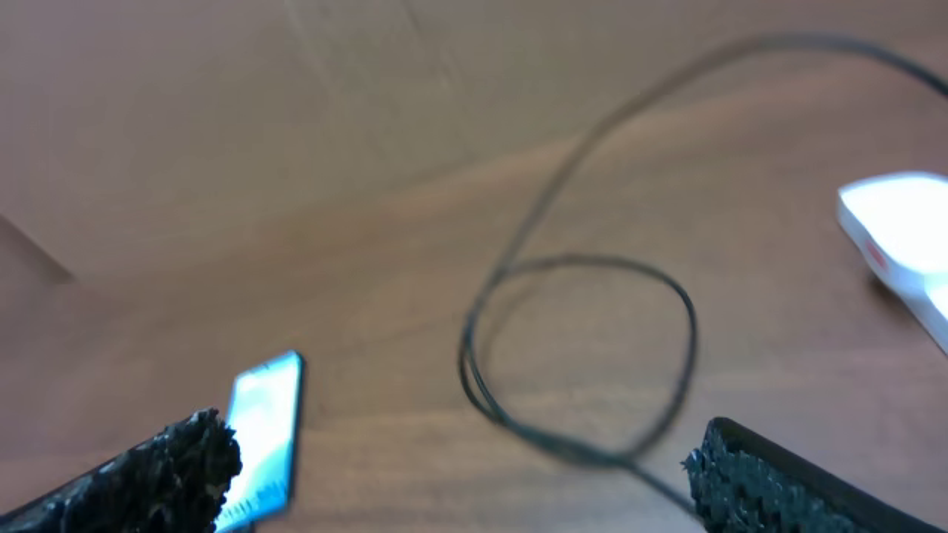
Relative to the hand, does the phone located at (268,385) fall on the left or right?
Left
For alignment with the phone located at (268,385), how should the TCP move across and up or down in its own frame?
0.198 m to the left, then 0.230 m down
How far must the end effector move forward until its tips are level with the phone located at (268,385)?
0.303 m
